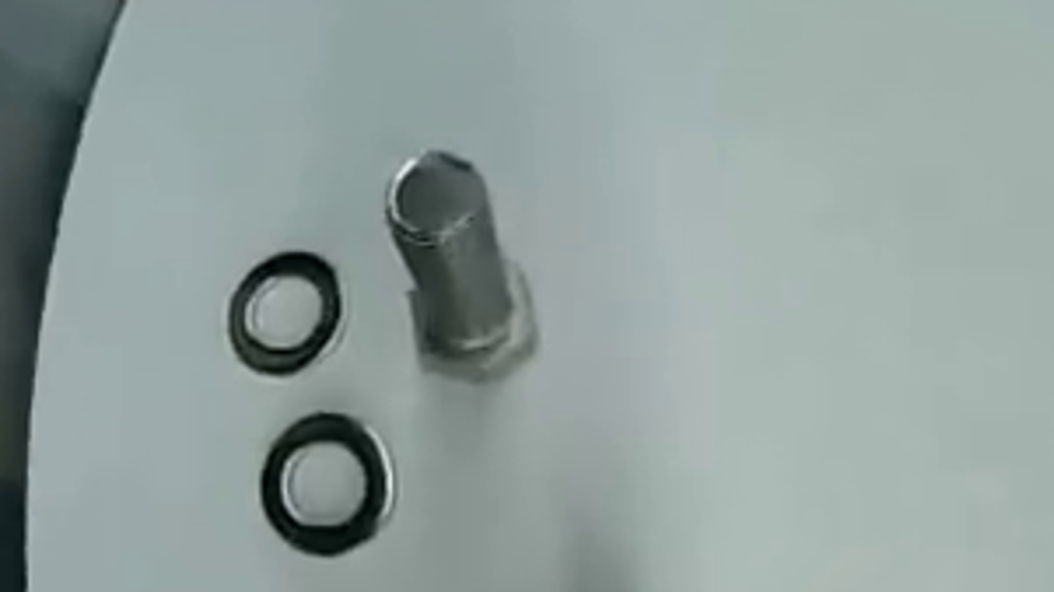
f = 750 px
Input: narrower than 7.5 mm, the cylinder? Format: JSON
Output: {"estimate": false}
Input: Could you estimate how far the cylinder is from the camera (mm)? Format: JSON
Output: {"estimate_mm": 130}
